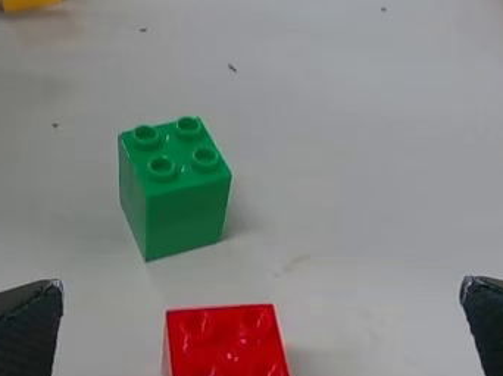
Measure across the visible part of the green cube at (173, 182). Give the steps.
True size: about 4.6 cm
Opposite edges: (159, 125), (191, 249)
Apparent size = sqrt((191 - 159)^2 + (249 - 125)^2) = 128 px
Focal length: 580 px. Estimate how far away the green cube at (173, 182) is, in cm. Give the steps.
Distance from the camera = focal length * true size / apparent size = 580 * 4.6 / 128 = 20.8 cm
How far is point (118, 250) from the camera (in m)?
0.217
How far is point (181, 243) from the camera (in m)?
0.212
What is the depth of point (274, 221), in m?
0.231
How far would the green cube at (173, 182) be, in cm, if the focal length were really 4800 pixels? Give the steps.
Distance from the camera = focal length * true size / apparent size = 4800 * 4.6 / 128 = 172.5 cm
